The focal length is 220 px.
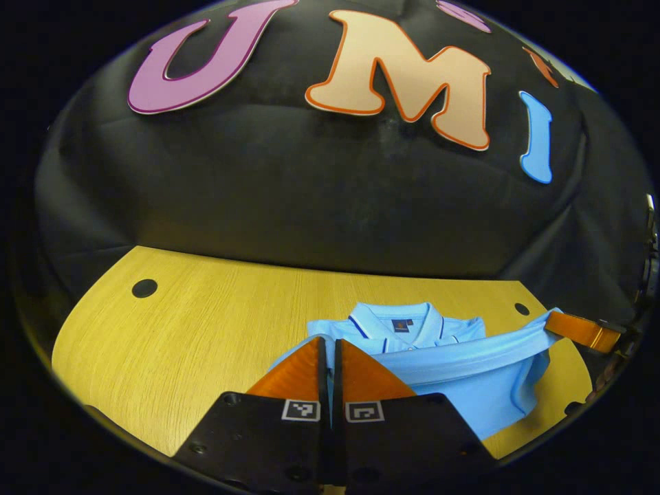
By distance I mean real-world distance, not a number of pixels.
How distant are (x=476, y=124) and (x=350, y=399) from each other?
0.444 m

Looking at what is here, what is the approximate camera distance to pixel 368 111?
25.1 centimetres

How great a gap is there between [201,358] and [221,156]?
0.310 m

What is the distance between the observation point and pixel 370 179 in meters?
0.317

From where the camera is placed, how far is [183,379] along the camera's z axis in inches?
6.51

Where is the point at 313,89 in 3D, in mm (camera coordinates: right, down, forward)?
(-24, -244, 225)

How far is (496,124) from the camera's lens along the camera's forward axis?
0.844 ft

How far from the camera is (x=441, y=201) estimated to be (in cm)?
34.7

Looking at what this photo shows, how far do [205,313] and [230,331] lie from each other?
0.179ft

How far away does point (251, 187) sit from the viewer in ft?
0.999

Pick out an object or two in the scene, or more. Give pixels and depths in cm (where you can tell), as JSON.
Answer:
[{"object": "table", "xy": [196, 329], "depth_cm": 23.9}, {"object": "shirt", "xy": [458, 368]}]

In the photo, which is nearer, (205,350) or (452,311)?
(205,350)

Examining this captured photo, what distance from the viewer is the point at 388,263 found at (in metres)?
0.422

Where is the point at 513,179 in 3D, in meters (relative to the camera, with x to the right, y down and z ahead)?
(0.382, -0.165, 0.316)

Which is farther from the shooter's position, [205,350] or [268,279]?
[268,279]

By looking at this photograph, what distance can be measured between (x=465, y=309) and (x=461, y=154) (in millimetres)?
334

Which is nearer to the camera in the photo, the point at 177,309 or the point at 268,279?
the point at 177,309

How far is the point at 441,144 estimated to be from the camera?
285 mm
